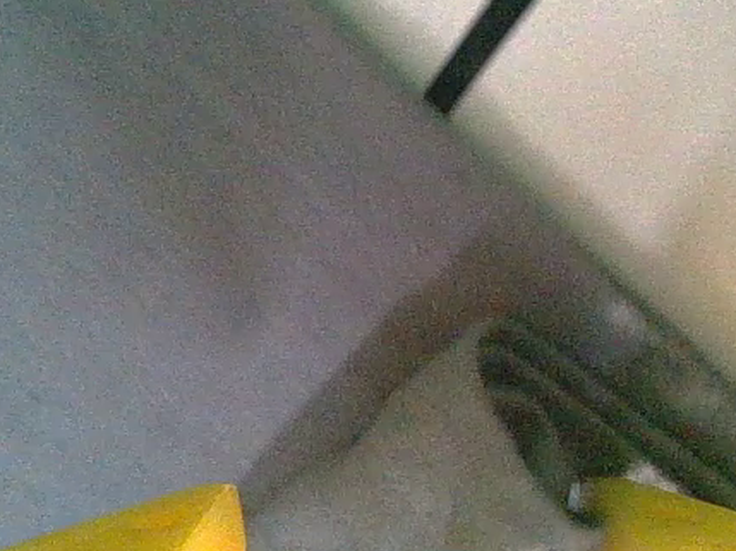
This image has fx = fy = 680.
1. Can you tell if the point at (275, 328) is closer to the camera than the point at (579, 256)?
No
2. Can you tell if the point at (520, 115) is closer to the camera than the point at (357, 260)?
Yes
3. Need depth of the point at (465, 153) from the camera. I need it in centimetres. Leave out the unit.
7.8
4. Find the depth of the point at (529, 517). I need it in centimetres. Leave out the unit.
8.4
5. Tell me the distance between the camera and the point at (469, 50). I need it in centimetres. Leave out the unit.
7.2
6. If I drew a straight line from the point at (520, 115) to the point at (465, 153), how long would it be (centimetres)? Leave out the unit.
0.8
